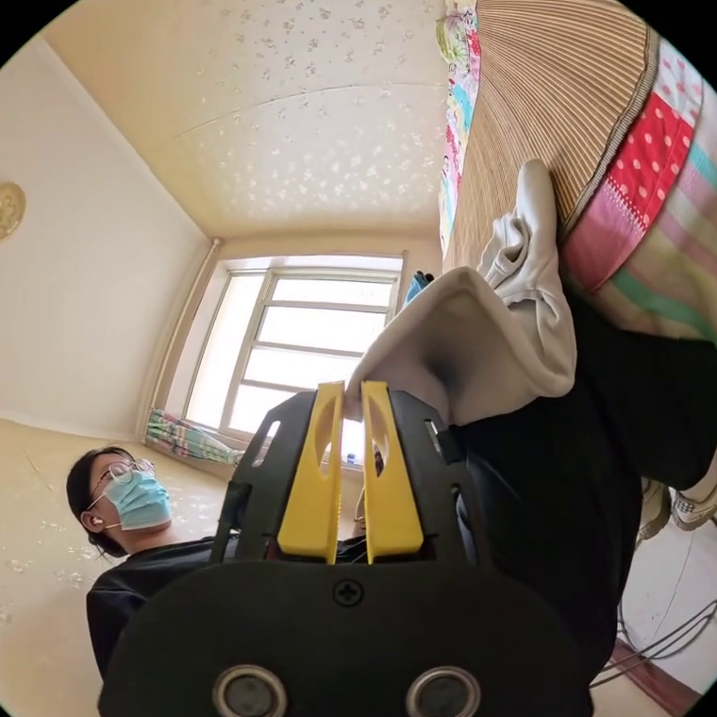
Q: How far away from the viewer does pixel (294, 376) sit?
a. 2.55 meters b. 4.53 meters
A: a. 2.55 meters
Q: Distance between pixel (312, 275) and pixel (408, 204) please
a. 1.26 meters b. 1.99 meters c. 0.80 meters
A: a. 1.26 meters
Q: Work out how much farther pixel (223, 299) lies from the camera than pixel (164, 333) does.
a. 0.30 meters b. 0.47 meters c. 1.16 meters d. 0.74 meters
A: b. 0.47 meters
